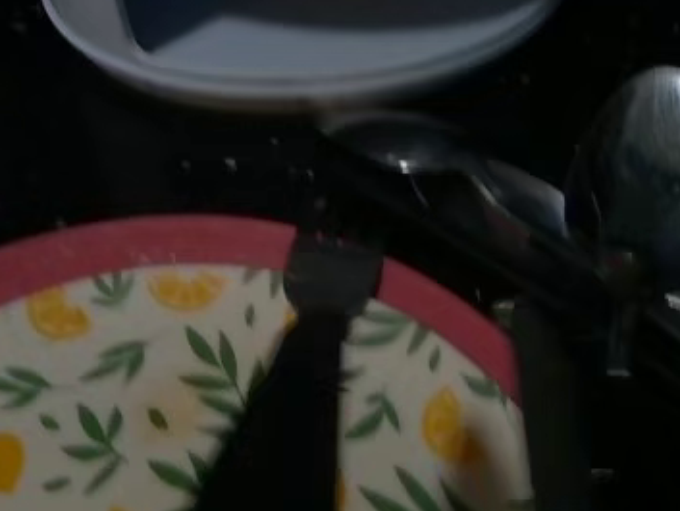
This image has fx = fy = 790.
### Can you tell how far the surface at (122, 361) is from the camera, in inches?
7.8 in

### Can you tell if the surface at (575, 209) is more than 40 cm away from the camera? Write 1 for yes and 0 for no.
0

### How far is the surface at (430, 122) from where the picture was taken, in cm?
25.4 cm

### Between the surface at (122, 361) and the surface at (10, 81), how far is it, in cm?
15.0 cm

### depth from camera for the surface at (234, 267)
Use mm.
213 mm

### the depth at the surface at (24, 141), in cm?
27.0 cm

